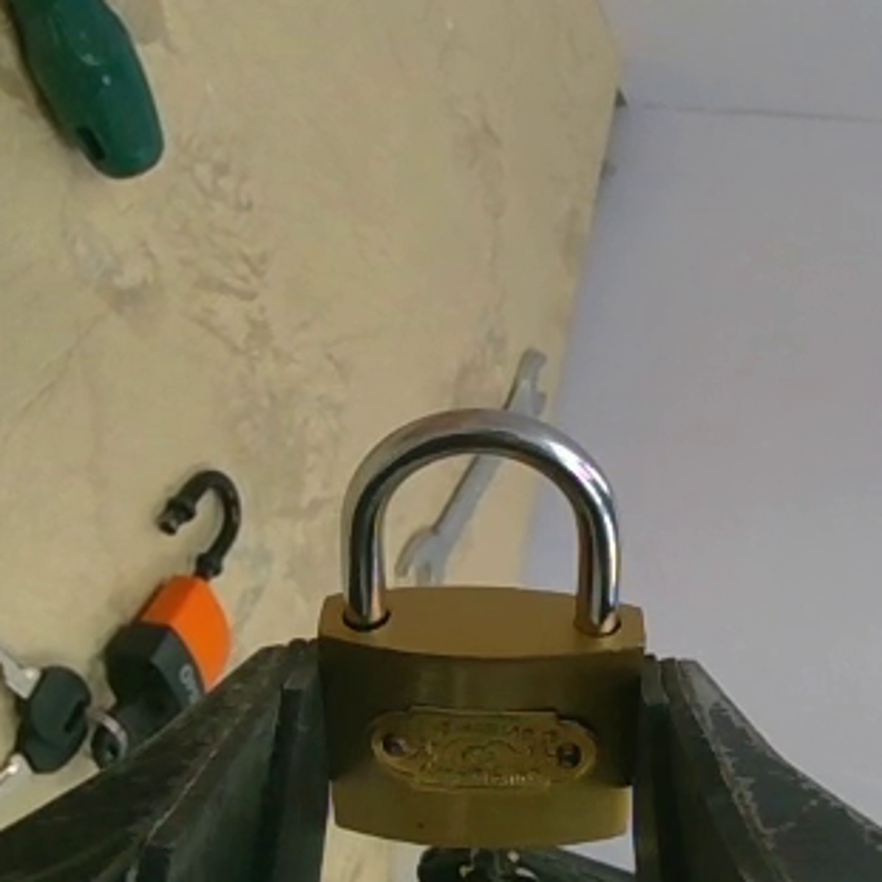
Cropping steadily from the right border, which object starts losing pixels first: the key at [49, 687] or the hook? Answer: the hook
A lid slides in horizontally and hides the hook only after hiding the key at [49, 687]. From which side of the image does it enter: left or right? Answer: left
